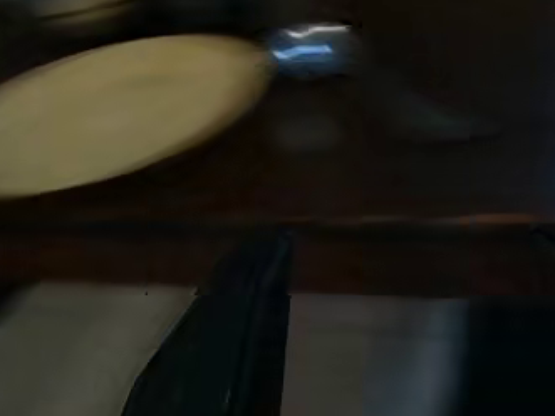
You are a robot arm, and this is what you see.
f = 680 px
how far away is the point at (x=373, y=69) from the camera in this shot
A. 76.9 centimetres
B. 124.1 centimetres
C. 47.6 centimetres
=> C
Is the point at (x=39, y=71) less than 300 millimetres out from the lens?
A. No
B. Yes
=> A
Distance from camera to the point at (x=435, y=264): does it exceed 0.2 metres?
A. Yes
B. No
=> A
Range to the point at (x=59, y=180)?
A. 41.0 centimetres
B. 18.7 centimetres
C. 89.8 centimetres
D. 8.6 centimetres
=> A
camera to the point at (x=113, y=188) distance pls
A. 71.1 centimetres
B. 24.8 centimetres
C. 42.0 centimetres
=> C
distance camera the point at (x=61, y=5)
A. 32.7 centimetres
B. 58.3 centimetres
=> B
